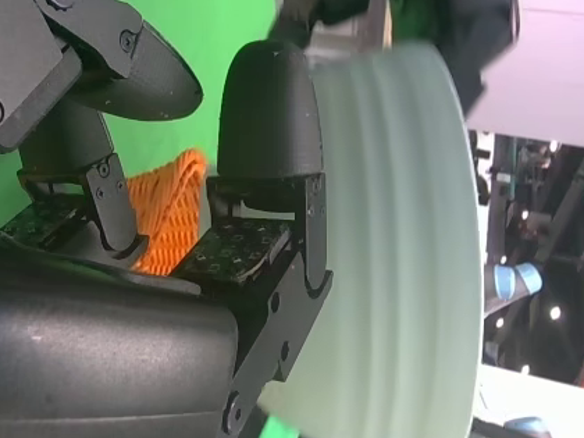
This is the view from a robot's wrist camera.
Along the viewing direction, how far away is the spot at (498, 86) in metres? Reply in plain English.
It's 2.6 meters away.
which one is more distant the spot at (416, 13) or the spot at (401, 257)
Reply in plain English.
The spot at (416, 13), I'd say.
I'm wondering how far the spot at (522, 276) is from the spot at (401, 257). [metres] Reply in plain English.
approx 1.2 meters
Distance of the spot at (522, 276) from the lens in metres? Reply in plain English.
The camera is 1.3 meters from the spot at (522, 276).
